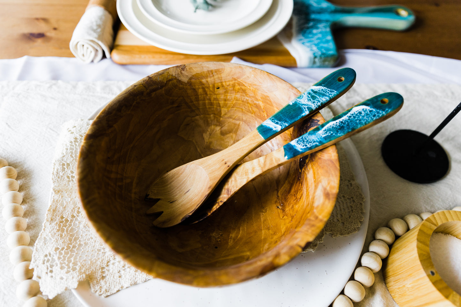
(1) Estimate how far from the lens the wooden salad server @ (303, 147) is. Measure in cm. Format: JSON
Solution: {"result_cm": 36.8}
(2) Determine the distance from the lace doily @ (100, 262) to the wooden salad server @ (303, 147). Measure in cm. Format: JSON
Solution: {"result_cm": 23.5}
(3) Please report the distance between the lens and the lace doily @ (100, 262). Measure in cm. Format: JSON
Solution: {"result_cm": 38.1}
